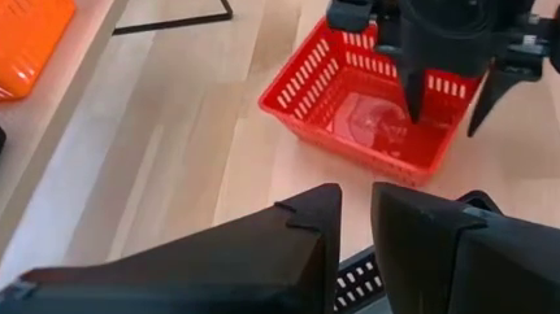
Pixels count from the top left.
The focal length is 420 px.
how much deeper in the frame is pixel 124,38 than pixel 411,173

32 cm

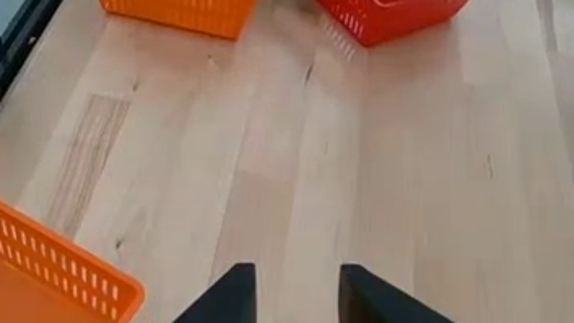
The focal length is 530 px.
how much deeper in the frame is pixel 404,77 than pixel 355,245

13 cm

